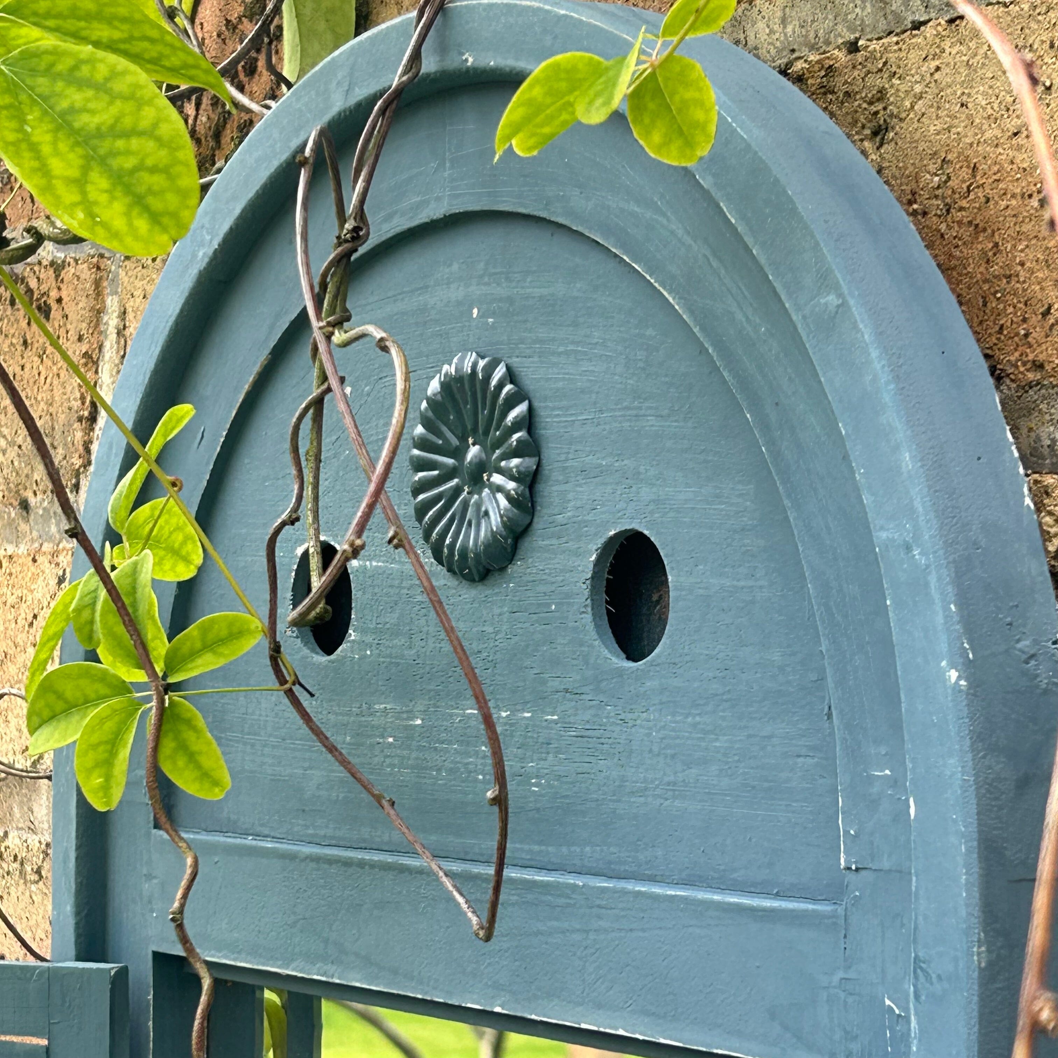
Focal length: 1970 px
The green leaf located at [141, 616] is how far from the camera?
Answer:
around 75.9 cm
Now find how far the oval cut-out hole located at [630, 594] is from the green leaf located at [141, 616].
Answer:
around 19.0 cm
What distance is the vine stem located at [380, 470] from the camera at?
Answer:
around 68.7 cm
